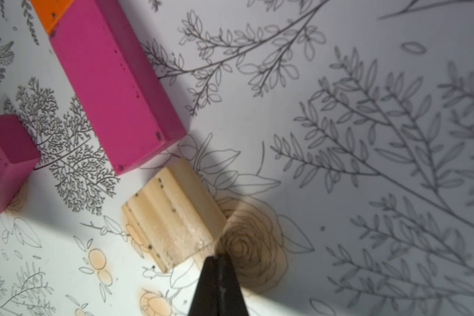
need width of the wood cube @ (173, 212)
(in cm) 3.2 cm
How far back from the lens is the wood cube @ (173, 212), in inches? 3.3 in
